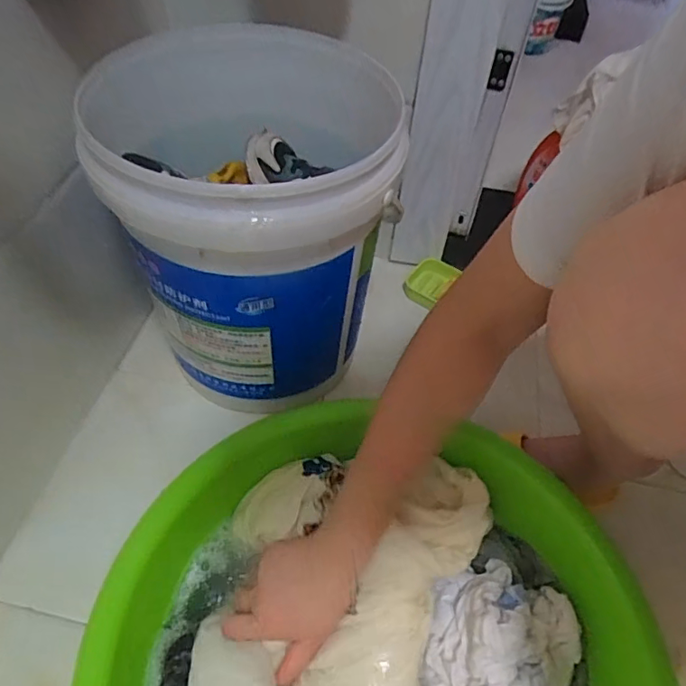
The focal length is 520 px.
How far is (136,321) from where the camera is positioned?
0.70 metres

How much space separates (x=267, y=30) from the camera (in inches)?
21.03

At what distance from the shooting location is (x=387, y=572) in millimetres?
439

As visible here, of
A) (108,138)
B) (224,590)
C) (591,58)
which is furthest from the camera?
(591,58)

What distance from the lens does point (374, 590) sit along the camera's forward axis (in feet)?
1.45

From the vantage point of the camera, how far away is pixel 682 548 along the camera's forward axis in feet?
1.89

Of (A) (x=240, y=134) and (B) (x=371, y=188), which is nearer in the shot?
(B) (x=371, y=188)

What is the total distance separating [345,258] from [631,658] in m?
0.42

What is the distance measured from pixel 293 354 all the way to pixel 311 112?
0.29m

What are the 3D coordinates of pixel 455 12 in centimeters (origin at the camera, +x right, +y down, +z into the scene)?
(12.8, -37.7, 58.7)

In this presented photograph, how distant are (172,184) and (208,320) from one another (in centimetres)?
17.0

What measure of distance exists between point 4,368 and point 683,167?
0.67m

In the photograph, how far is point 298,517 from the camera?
0.47 meters

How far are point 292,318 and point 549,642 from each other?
1.227ft

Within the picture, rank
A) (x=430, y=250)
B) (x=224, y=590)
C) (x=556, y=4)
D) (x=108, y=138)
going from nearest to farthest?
(x=224, y=590), (x=108, y=138), (x=430, y=250), (x=556, y=4)

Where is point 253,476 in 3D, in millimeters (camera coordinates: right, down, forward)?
(-90, 133, 515)

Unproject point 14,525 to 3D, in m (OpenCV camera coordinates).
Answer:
(-0.369, 0.206, 0.580)

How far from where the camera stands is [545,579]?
48.6 centimetres

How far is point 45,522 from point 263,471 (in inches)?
11.34

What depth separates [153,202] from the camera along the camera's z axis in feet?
1.35

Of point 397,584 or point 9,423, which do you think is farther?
point 9,423

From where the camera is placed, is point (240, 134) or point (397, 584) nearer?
point (397, 584)

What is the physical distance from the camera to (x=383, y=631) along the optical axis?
43.0 cm
